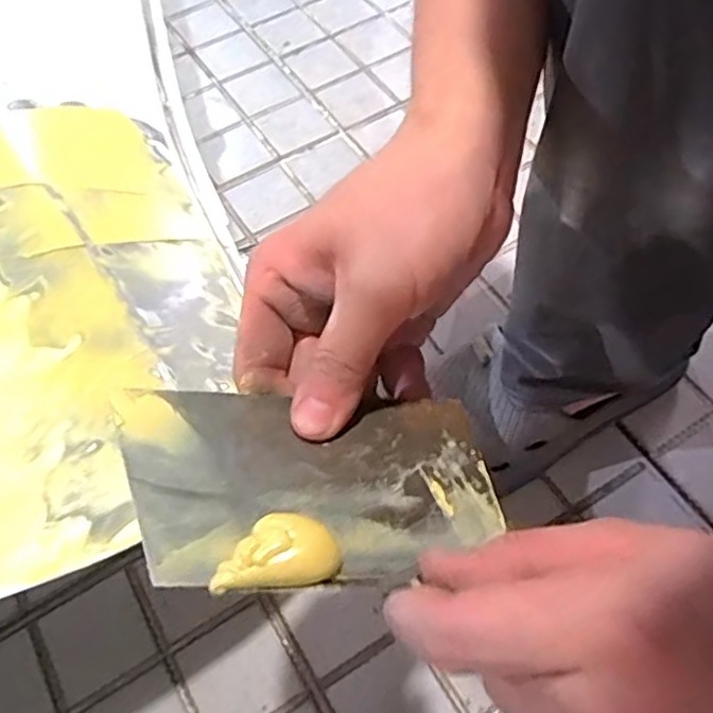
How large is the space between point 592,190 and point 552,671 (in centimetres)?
21.0

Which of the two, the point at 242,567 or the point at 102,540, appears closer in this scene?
the point at 242,567

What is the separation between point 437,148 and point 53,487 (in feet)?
0.87

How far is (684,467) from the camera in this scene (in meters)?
0.53

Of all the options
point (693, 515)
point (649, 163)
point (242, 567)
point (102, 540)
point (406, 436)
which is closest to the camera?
point (242, 567)

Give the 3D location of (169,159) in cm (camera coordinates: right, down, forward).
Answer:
(-14.0, -14.7, 51.5)

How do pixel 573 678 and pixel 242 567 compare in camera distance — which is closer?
pixel 573 678

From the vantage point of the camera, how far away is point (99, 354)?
1.322 feet

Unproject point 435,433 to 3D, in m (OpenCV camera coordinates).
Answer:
(0.030, 0.029, 0.263)

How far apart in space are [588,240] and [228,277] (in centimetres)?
23.7

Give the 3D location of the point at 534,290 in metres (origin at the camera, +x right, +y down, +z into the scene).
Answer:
(0.098, -0.037, 0.381)

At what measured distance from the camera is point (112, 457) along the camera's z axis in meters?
0.38

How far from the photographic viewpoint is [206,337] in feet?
1.39

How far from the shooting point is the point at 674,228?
324mm

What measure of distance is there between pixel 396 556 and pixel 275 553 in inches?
1.65

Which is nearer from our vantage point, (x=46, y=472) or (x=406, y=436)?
(x=406, y=436)

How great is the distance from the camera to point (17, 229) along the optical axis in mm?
442

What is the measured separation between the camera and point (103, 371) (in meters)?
0.40

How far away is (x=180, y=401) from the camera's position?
0.25 meters

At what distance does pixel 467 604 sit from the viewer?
185mm

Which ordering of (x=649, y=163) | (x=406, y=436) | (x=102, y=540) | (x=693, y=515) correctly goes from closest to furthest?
(x=406, y=436)
(x=649, y=163)
(x=102, y=540)
(x=693, y=515)

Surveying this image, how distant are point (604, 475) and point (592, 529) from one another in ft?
1.11

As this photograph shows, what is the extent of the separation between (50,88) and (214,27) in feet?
0.70
